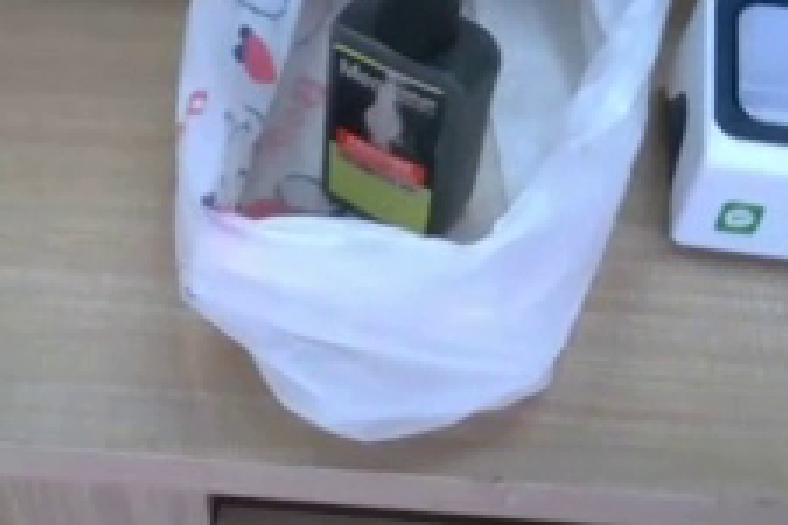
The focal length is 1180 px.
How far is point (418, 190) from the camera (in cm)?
48.5
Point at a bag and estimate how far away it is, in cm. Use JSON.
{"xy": [401, 327], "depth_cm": 41.3}
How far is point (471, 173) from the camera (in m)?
0.49
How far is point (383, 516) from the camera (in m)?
0.54
